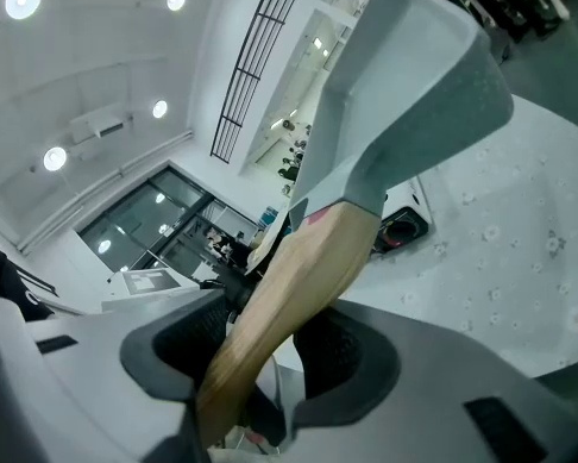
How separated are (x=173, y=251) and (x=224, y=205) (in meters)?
2.178

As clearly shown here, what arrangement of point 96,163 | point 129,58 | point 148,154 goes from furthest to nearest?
point 148,154 > point 96,163 > point 129,58

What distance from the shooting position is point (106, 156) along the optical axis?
127.01 inches

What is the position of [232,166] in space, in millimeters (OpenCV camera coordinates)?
(-1962, -2281, 5793)

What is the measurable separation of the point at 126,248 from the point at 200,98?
5056 millimetres

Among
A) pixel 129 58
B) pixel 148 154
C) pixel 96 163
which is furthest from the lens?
pixel 148 154

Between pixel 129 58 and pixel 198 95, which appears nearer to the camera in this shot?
pixel 129 58

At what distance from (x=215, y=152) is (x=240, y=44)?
3654 millimetres

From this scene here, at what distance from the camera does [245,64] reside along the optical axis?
3392 mm

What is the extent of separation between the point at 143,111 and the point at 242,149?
3464 millimetres

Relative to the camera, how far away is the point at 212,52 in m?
3.267

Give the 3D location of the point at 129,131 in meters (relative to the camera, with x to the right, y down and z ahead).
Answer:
(-4.771, -2.892, 3.585)

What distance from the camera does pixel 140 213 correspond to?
4029mm

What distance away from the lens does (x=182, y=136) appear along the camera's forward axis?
512.6 cm

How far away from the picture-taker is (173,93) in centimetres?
398.7

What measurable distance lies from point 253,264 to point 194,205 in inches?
157.39

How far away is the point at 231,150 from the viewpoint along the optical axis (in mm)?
5438

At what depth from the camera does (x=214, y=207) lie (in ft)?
17.425

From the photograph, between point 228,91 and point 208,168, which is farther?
point 208,168

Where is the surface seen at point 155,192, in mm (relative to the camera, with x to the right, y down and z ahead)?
(-4093, -1111, 4512)

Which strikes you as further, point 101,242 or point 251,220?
point 251,220

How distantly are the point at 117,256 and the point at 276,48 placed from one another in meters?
6.320

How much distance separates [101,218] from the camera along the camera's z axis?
3304mm
